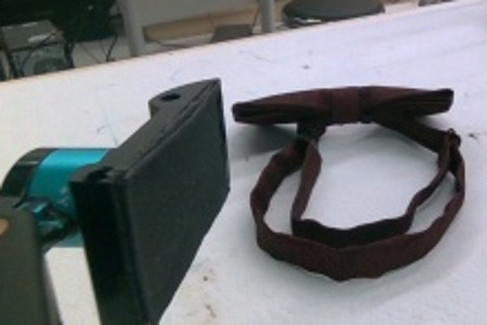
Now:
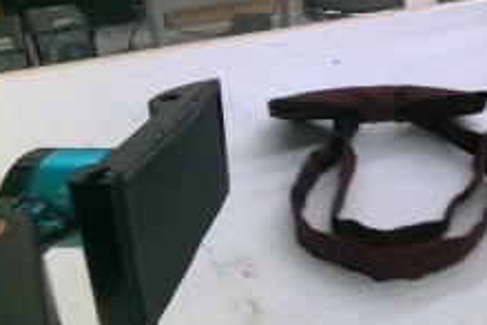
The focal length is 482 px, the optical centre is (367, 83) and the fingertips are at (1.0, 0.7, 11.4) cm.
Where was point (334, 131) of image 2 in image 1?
[298, 134]
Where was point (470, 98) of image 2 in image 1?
[434, 96]
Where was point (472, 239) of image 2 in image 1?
[434, 236]
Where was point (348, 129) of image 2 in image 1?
[314, 131]
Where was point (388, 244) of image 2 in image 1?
[348, 243]
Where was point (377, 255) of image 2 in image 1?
[337, 254]
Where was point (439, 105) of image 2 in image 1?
[404, 104]
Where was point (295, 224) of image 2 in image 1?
[255, 227]
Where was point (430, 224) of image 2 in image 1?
[390, 221]
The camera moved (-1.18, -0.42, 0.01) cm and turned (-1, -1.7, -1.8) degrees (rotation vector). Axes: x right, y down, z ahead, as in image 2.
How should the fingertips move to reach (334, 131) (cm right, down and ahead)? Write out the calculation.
In image 1: (298, 134)
Lens distortion: small
With the camera's turn undone = (298, 134) rotated by (1, 1.7, 1.8) degrees = (311, 123)
Disparity in x = 311 - 334 = -23 px
Pixels from centre = 311 - 367 = -56 px
Depth = (focal length * move right - pixels from centre * move ahead) / disparity = (482 * (-1.18) - (-56) * 0.01) / (-23) = (-568.76 - (-0.56)) / (-23) = -568.2 / (-23) = 24.7 cm
Right of the camera = (x - centre x) * depth / focal length = (334 - 367) * 24.7 / 482 = -1.7 cm
Down from the camera = (y - centre y) * depth / focal length = (131 - 83) * 24.7 / 482 = 2.5 cm
Offset = (right, down, depth) - fingertips = (-1.7, 2.5, 24.7) - (1.0, 0.7, 11.4) = (-2.7, 1.8, 13.3) cm
Would closing now pinch that exact spot? no
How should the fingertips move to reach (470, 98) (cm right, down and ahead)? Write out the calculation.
In image 1: (434, 96)
Lens distortion: small
With the camera's turn undone = (434, 96) rotated by (1, 1.7, 1.8) degrees = (448, 90)
Disparity in x = 448 - 470 = -22 px
Pixels from centre = 448 - 367 = 81 px
Depth = (focal length * move right - pixels from centre * move ahead) / disparity = (482 * (-1.18) - 81 * 0.01) / (-22) = (-568.76 - 0.81) / (-22) = -569.57 / (-22) = 25.9 cm
Right of the camera = (x - centre x) * depth / focal length = (470 - 367) * 25.9 / 482 = 5.5 cm
Down from the camera = (y - centre y) * depth / focal length = (98 - 83) * 25.9 / 482 = 0.8 cm
Offset = (right, down, depth) - fingertips = (5.5, 0.8, 25.9) - (1.0, 0.7, 11.4) = (4.5, 0.1, 14.5) cm
Would closing now pinch that exact spot? no
